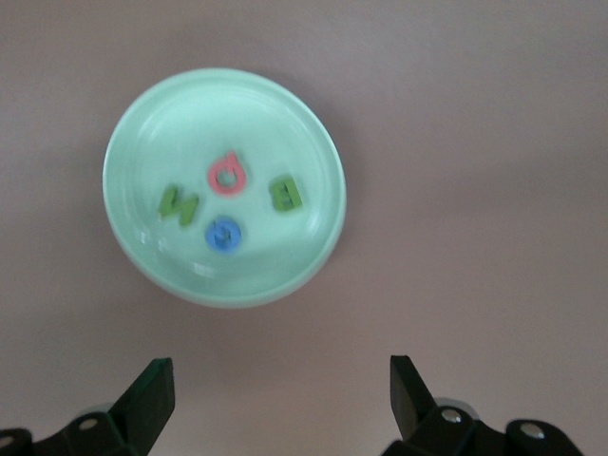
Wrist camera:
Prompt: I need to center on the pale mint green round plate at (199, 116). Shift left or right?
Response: left

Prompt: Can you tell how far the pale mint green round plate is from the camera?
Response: 30.1 cm

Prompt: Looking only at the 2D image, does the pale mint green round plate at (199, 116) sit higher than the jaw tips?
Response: yes

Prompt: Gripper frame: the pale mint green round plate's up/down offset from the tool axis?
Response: up: 13.6 cm

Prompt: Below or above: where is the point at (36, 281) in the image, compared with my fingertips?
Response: above

